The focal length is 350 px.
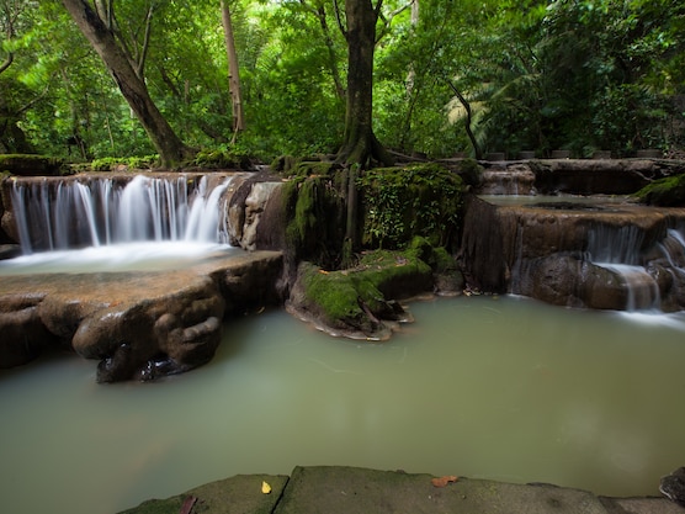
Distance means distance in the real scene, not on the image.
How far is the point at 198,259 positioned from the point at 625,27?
1277 cm

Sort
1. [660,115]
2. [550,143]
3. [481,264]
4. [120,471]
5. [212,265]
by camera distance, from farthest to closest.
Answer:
[550,143]
[660,115]
[481,264]
[212,265]
[120,471]

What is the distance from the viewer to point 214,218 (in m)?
6.30

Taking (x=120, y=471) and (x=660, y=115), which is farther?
(x=660, y=115)

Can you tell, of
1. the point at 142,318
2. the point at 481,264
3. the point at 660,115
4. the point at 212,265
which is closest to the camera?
the point at 142,318

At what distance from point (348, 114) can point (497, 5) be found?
3.49 metres

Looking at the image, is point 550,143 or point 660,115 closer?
point 660,115

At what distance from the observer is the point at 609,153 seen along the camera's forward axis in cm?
902

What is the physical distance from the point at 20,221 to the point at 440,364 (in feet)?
23.5

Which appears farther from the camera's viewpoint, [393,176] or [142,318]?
[393,176]

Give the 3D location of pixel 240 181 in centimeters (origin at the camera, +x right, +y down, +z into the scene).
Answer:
(-183, -137, 646)

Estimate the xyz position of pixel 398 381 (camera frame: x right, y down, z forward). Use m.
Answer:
(0.53, 1.16, 3.26)

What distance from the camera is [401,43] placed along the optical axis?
8976 mm

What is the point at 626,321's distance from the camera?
14.0 feet

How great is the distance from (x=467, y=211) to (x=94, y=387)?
17.9ft

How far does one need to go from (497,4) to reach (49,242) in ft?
30.2

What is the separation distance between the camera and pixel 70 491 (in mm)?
2202

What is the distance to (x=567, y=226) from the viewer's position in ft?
16.8

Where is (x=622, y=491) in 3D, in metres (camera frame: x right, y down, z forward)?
(1.67, 1.39, 2.03)

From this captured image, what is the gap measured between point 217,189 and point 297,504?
5.70m

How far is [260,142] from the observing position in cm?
1060

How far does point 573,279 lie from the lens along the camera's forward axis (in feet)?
15.9

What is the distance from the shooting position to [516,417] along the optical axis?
107 inches
